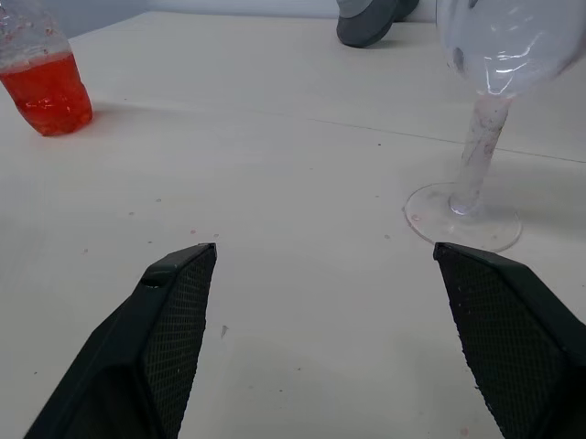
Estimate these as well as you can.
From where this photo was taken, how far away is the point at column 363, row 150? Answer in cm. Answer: From the viewpoint of this photo, the point at column 363, row 150 is 31.2 cm away.
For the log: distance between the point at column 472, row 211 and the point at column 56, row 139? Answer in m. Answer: A string stretched from the point at column 472, row 211 to the point at column 56, row 139 would measure 0.395 m.
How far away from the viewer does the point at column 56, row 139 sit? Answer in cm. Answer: The point at column 56, row 139 is at a depth of 37.2 cm.
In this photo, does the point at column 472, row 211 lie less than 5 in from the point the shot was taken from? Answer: no
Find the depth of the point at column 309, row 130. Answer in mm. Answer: The z-distance from the camera to the point at column 309, row 130 is 343 mm.
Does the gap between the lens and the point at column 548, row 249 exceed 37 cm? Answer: no
